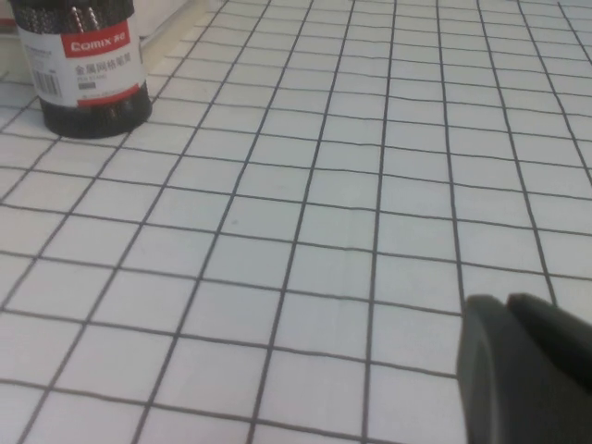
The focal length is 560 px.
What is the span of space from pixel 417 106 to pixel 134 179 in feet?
0.797

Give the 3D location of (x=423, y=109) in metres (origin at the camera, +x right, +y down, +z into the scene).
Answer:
(0.113, -0.100, 0.472)

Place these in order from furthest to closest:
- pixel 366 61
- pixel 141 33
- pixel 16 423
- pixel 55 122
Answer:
pixel 366 61
pixel 141 33
pixel 55 122
pixel 16 423

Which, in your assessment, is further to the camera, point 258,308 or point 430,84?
point 430,84

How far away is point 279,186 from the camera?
38.7 cm

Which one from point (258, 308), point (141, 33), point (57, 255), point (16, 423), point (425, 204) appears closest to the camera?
point (16, 423)

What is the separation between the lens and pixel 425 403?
257 mm

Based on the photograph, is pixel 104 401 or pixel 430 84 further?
pixel 430 84

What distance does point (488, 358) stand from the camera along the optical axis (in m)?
0.095

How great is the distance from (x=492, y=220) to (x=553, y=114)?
0.166m

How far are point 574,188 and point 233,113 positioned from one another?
263mm

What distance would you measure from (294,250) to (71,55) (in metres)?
0.210

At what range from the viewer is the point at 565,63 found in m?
0.548

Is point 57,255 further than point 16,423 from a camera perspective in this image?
Yes

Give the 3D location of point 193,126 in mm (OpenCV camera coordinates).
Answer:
(-76, -82, 449)

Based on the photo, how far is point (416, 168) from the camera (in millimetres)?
404

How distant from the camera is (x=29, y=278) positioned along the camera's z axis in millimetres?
317

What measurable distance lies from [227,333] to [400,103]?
282mm

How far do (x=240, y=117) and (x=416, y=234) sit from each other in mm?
190

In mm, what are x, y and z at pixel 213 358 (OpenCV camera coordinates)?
(-37, 64, 276)

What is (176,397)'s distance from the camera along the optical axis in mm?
259

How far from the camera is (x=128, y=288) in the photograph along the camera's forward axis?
31.2 centimetres

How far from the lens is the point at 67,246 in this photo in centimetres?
33.8
